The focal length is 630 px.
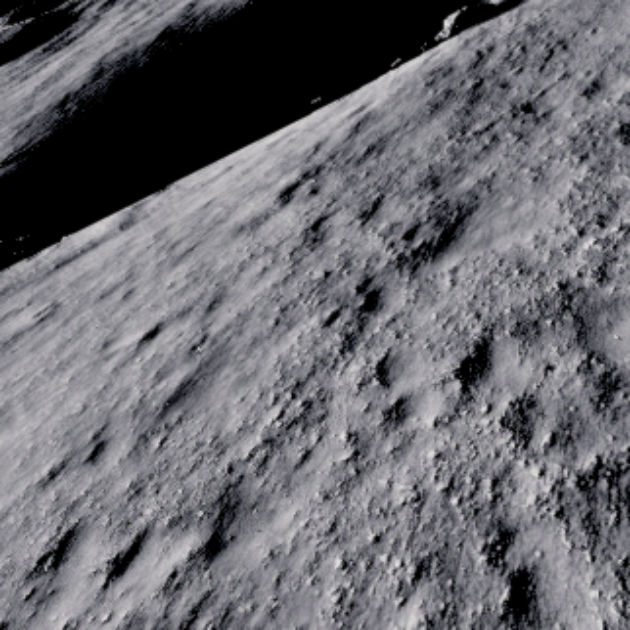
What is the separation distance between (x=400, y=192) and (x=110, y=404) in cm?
545

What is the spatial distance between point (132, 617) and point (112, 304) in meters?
6.79

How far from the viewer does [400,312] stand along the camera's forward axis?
25.6 feet

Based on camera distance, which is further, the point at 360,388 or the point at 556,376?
the point at 360,388

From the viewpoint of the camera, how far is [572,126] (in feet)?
29.7

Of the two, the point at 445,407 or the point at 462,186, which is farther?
the point at 462,186

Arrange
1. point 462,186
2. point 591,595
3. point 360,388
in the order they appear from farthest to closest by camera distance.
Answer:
point 462,186 > point 360,388 > point 591,595

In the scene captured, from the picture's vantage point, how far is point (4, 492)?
9.09 metres

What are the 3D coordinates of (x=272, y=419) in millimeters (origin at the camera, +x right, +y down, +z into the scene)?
(-470, 1121, 7517)

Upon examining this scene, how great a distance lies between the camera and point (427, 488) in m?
5.87

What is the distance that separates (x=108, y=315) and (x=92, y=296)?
4.38 feet

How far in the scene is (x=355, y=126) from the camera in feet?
43.5

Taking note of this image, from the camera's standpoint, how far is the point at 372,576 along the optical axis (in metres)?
5.55

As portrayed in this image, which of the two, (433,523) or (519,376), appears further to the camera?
(519,376)

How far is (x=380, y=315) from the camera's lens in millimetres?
7941

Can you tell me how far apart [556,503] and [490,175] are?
5356 millimetres

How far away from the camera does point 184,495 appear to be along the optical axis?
7.32 metres

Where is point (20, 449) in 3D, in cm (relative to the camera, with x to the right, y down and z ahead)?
(-430, 185, 975)

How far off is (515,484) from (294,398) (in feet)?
9.45

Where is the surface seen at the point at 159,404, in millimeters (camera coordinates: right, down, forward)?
(-2090, 1113, 8858)

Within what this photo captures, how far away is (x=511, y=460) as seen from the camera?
18.5 feet

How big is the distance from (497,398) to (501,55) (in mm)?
9076

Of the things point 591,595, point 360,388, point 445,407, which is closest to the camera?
point 591,595
